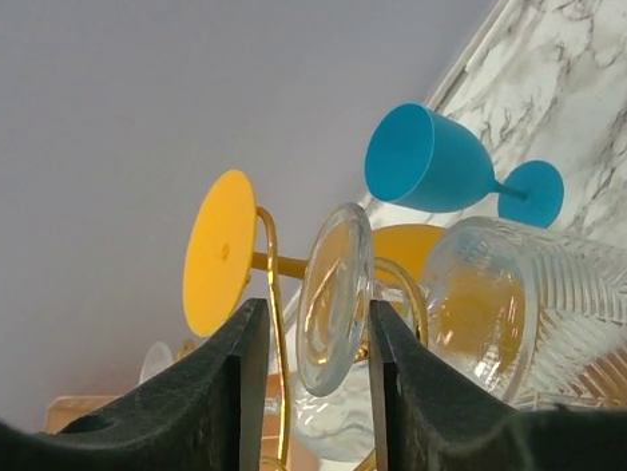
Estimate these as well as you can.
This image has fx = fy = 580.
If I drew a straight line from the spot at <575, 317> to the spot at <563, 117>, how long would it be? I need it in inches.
Around 16.0 inches
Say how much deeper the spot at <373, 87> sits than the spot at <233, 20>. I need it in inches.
Around 3.8 inches
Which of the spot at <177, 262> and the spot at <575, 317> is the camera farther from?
The spot at <177, 262>
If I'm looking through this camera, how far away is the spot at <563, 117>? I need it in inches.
Around 20.9 inches
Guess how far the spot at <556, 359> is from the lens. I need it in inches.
Around 6.9 inches
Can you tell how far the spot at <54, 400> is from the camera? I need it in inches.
Around 35.2 inches
